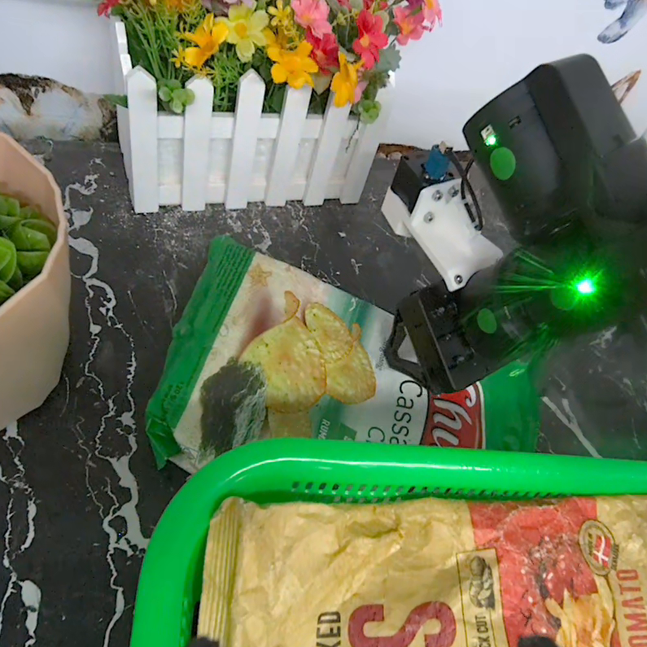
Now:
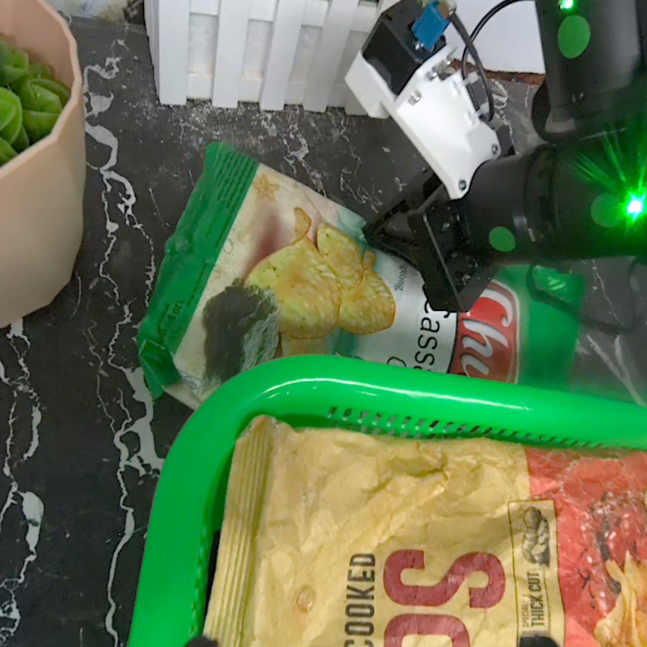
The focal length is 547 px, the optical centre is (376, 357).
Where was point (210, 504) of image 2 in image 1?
[190, 579]
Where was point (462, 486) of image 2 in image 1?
[415, 542]
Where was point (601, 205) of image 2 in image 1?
moved
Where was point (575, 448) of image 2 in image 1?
[515, 499]
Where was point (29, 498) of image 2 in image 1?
[27, 586]
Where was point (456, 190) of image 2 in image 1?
moved
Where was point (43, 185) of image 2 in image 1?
[35, 313]
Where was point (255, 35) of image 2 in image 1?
[216, 150]
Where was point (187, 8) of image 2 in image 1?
[155, 135]
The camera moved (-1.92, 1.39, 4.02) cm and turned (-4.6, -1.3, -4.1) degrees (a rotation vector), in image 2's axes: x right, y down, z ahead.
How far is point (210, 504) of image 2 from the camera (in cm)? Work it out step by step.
In image 1: (190, 579)
Lens distortion: small, but non-square pixels can throw off triangulation
Depth by eye ≈ 21.6 cm
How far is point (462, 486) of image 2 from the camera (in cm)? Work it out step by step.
In image 1: (415, 542)
Lens distortion: small, but non-square pixels can throw off triangulation
Depth by eye ≈ 25.5 cm
